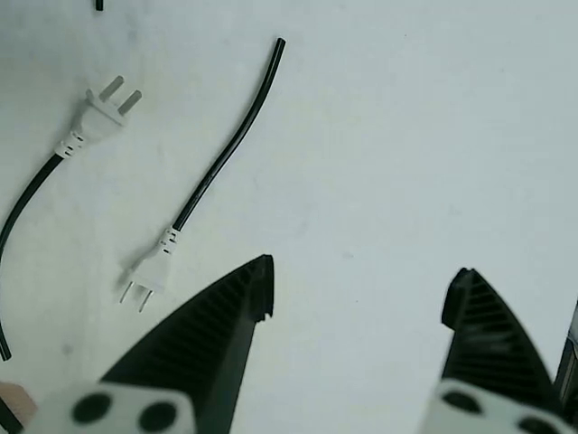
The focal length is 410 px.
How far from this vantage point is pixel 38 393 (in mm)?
251

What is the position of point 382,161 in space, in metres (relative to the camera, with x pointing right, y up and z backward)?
(0.069, 0.035, -0.288)

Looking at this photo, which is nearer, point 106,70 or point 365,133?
point 106,70

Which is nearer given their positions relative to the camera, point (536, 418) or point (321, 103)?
point (536, 418)

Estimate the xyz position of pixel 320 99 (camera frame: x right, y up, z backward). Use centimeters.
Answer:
(2.4, 7.2, -26.6)

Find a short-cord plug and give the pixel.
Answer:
(145, 279)

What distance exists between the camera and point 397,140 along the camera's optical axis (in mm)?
288

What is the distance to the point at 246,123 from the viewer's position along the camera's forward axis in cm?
25.1

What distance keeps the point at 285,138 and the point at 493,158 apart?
167mm

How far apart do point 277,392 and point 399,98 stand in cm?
22.7

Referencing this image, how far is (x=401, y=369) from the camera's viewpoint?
12.91 inches

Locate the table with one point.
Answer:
(424, 127)

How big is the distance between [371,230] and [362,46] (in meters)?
0.124

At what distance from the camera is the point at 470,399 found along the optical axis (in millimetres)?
75

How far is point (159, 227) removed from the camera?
0.252 m

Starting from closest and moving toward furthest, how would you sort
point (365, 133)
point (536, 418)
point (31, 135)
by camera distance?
point (536, 418) → point (31, 135) → point (365, 133)

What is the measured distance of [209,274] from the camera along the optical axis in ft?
0.877

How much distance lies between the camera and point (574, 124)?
1.085ft

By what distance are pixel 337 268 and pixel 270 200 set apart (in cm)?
7.1
